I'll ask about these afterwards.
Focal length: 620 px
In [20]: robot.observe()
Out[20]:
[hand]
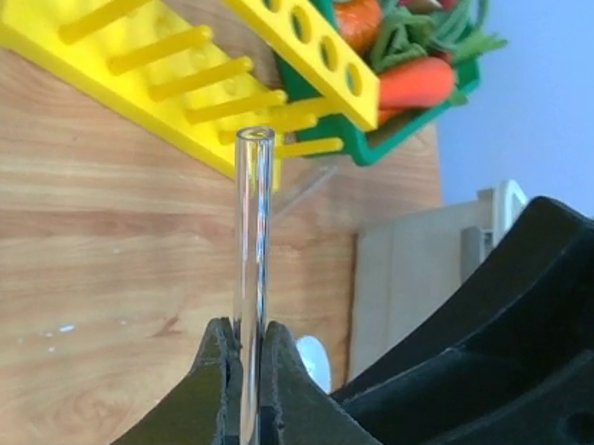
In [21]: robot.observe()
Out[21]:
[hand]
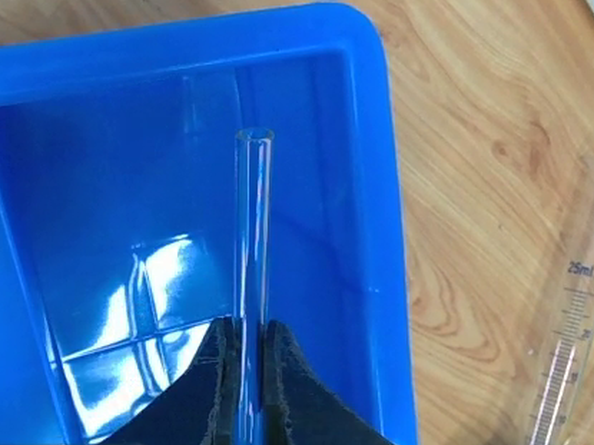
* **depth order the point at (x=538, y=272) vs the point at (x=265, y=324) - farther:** The point at (x=538, y=272).
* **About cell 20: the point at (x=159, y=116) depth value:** 36 cm.
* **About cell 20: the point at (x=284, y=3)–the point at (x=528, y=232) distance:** 22 cm.
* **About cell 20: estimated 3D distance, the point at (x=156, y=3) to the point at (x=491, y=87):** 58 cm.
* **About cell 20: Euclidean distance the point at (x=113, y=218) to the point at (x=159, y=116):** 7 cm.
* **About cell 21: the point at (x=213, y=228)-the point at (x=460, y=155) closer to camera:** The point at (x=213, y=228).
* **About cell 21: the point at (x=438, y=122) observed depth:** 26 cm.
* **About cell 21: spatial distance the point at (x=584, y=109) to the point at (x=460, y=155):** 7 cm.
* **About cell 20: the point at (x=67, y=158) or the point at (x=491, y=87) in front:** The point at (x=67, y=158).
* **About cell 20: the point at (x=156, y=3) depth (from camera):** 37 cm.
